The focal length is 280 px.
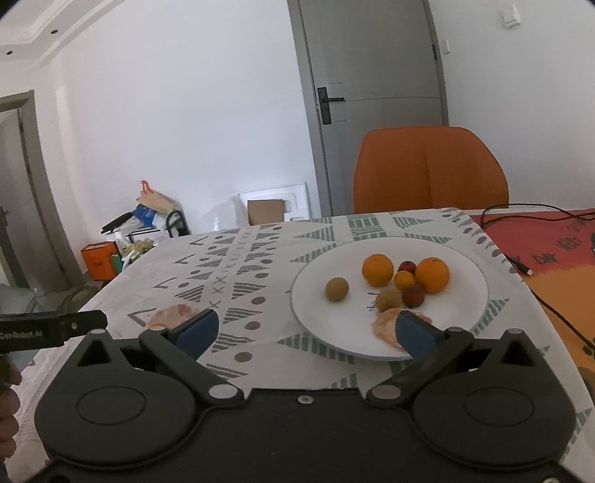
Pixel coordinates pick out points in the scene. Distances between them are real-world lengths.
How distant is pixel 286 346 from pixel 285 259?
0.182 metres

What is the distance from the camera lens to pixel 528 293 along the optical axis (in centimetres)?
23.3

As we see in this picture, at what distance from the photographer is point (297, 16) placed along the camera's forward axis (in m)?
1.269

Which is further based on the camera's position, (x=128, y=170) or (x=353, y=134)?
(x=128, y=170)

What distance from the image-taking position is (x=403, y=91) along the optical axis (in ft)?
4.689

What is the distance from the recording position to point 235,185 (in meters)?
1.806

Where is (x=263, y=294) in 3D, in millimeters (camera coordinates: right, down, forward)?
(-55, 62, 354)

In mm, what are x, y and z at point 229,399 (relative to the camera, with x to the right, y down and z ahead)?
(-17, 34, 53)

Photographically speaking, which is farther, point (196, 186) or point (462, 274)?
point (196, 186)

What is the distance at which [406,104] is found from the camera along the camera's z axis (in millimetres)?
1461

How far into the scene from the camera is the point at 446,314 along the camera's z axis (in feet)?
0.820

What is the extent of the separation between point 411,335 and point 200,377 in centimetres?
8.1

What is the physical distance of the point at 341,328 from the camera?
0.270 metres

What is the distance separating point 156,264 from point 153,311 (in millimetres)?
183

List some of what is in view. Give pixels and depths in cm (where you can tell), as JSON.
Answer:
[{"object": "orange chair", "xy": [427, 168], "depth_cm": 74.8}, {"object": "orange mat", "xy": [557, 267]}, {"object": "white plate", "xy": [316, 275], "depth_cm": 32.3}, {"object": "grey door", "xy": [368, 74], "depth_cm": 140.7}, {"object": "black cable", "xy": [535, 294]}]

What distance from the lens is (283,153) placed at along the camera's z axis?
5.533ft

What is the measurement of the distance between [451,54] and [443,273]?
61.78 inches

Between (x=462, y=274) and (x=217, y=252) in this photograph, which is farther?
(x=217, y=252)
